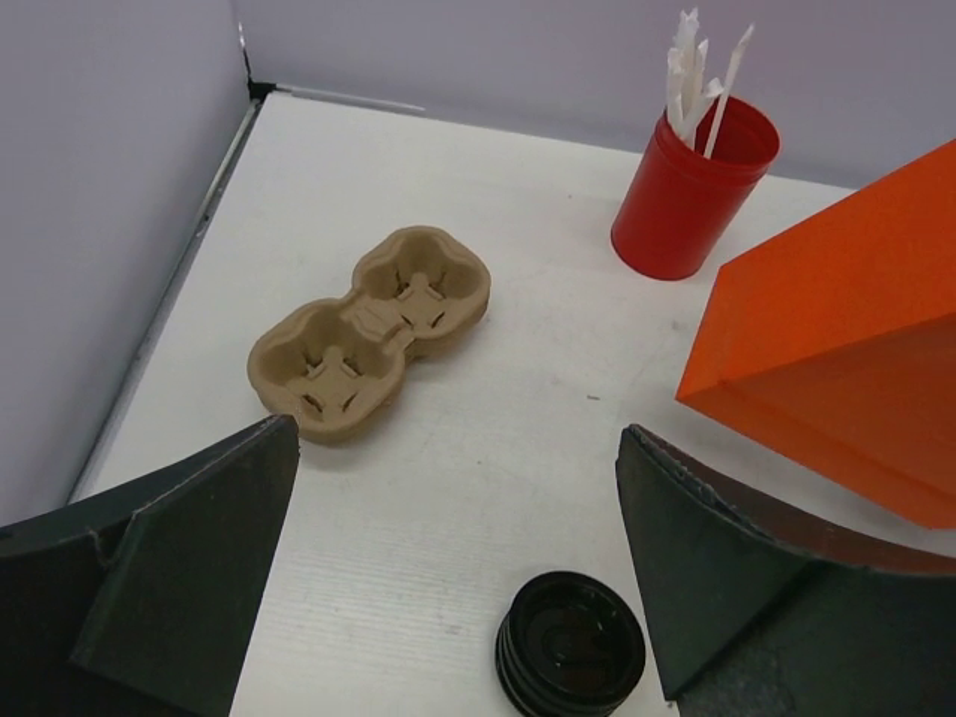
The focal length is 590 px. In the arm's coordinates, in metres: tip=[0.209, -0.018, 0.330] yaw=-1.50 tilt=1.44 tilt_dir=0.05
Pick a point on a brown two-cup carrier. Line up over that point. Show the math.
Brown two-cup carrier: at (371, 332)
Where the gripper would land: (418, 622)
Error right in the picture ≈ -0.052 m
Error up in the picture ≈ 0.202 m
Picture right, in the arm's axes = (cos(yaw), sin(yaw)) = (cos(-1.50), sin(-1.50)) = (0.071, -0.997)
Picture up, in the arm's axes = (-sin(yaw), cos(yaw)) = (0.997, 0.071)
Move = error right × picture right + error up × picture up = -0.052 × (0.071, -0.997) + 0.202 × (0.997, 0.071) = (0.198, 0.066) m
Target = tip + move = (0.209, -0.018) + (0.198, 0.066) = (0.407, 0.048) m
Distance to move = √(0.198² + 0.066²) = 0.209 m
Already lined up (within 0.02 m)? 0.209 ≥ 0.02, so no
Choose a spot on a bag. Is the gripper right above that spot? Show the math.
Bag: at (837, 351)
Where the gripper would land: (418, 622)
Error right in the picture ≈ 0.188 m
Error up in the picture ≈ 0.092 m
Picture right, in the arm's axes = (cos(yaw), sin(yaw)) = (cos(-1.50), sin(-1.50)) = (0.071, -0.997)
Picture up, in the arm's axes = (-sin(yaw), cos(yaw)) = (0.997, 0.071)
Move = error right × picture right + error up × picture up = 0.188 × (0.071, -0.997) + 0.092 × (0.997, 0.071) = (0.105, -0.181) m
Target = tip + move = (0.209, -0.018) + (0.105, -0.181) = (0.314, -0.199) m
Distance to move = √(0.105² + (-0.181)²) = 0.209 m
Lined up (within 0.02 m)? 0.209 ≥ 0.02, so no
